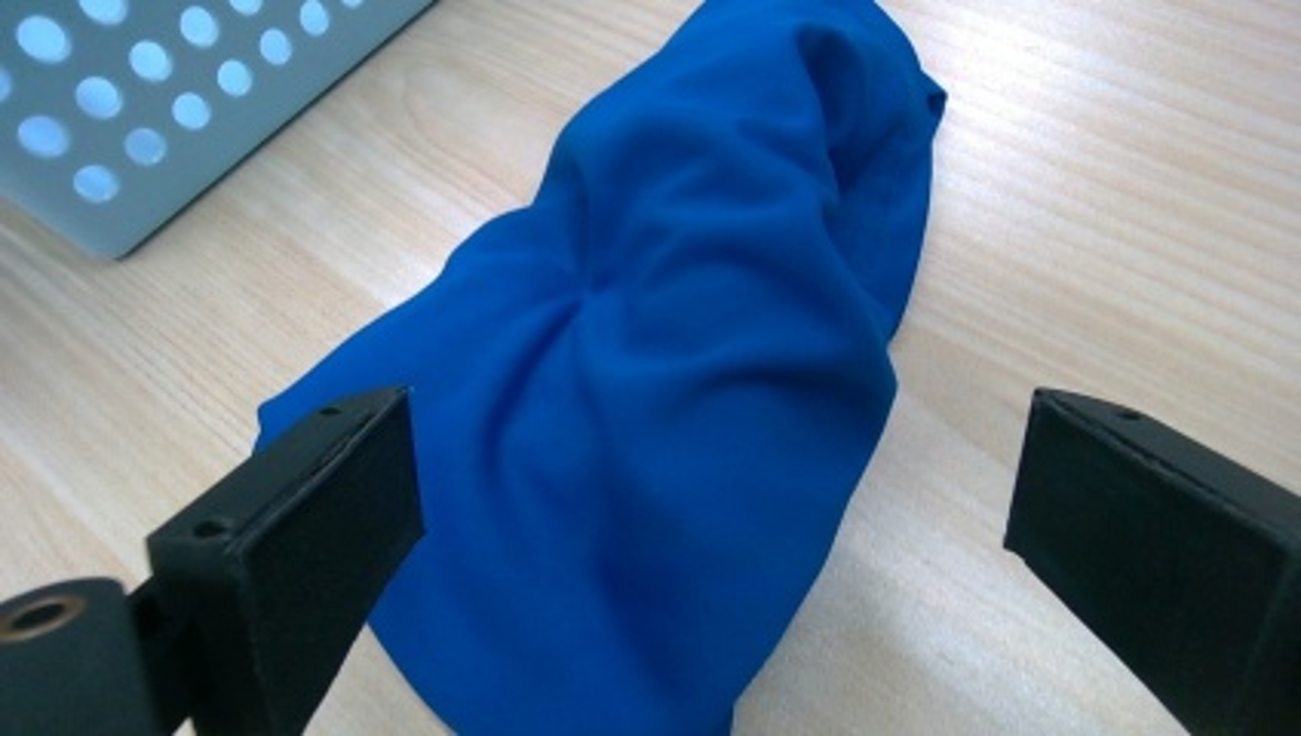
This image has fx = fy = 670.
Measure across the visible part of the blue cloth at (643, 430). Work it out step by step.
Physical size ≈ 16.4 cm
Edges: (397, 660), (929, 164)
Apparent size = √((929 − 397)² + (660 − 164)²) = 727 px
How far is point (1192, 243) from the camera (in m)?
0.17
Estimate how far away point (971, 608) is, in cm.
13.3
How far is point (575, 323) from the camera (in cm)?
14.8
